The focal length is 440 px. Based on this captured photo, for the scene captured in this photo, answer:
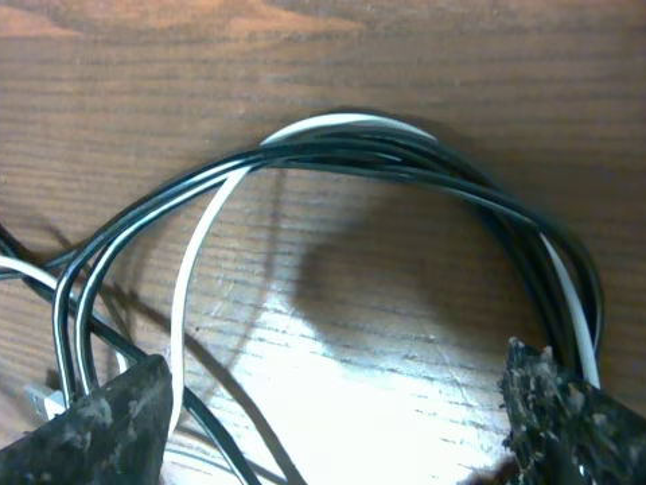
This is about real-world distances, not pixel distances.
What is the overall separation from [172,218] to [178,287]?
0.88 inches

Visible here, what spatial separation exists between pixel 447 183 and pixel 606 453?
64 mm

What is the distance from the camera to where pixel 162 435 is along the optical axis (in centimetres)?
10.1

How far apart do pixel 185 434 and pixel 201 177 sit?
3.33 inches

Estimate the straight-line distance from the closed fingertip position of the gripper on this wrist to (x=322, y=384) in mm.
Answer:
34

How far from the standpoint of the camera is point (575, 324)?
10.4 cm

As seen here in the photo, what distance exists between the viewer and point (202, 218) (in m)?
0.136

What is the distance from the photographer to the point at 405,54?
0.117 meters

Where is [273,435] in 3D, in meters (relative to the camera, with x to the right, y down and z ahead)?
(-0.015, 0.059, 0.134)

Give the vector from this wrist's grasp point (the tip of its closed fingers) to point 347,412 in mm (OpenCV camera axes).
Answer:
(6, 15, 31)

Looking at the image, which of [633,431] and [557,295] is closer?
[633,431]

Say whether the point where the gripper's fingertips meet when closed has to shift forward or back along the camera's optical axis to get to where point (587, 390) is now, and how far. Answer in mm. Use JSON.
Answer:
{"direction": "back", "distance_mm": 18}

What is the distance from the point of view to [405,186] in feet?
0.387

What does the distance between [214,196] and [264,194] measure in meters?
0.016

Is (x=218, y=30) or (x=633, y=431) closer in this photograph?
(x=633, y=431)

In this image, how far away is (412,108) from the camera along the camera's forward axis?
117 millimetres

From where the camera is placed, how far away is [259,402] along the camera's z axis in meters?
0.135

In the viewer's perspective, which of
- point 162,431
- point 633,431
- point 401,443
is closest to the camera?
point 633,431

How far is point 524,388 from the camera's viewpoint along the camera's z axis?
9.5 cm

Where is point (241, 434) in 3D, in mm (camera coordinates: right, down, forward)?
(-26, 60, 137)

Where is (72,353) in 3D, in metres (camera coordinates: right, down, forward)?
(-0.086, 0.038, 0.149)

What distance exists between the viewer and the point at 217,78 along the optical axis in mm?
135

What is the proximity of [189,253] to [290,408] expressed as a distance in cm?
5.7

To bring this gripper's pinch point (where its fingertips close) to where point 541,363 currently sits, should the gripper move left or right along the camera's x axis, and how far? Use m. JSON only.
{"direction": "right", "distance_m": 0.045}

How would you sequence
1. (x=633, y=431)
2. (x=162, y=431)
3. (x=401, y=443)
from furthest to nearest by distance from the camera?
1. (x=401, y=443)
2. (x=162, y=431)
3. (x=633, y=431)

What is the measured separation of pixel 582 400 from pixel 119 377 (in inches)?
3.42

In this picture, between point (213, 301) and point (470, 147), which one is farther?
point (213, 301)
